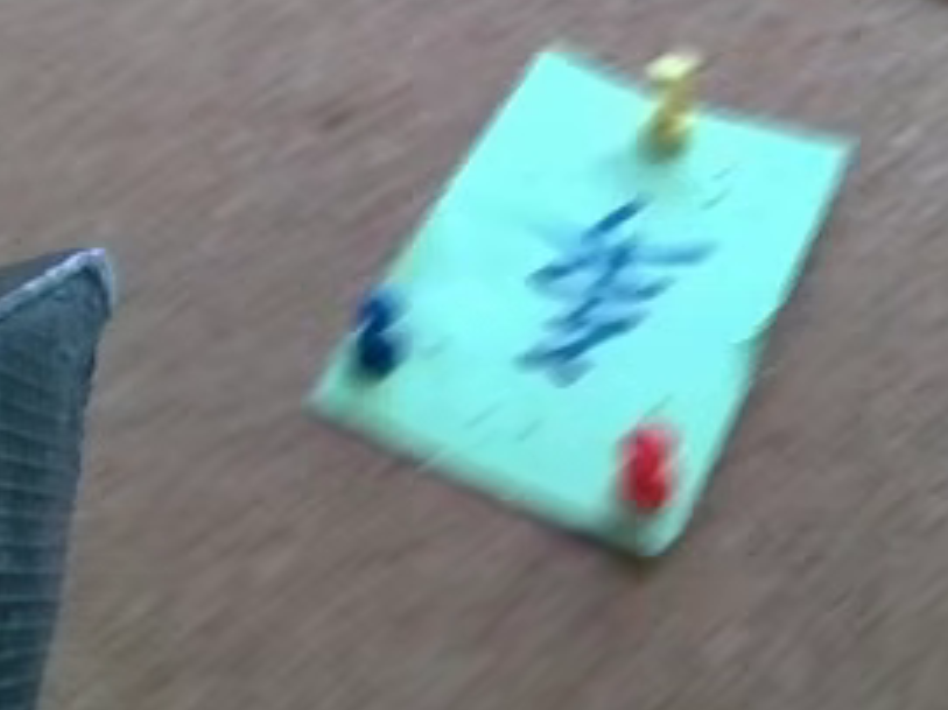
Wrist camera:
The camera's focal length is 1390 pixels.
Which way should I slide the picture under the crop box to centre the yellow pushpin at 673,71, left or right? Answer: Left
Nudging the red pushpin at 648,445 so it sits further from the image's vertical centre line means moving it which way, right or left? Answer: Right
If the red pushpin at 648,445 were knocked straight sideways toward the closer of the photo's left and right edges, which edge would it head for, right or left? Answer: Right
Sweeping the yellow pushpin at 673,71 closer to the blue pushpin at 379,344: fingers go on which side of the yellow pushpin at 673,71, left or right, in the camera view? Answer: Right
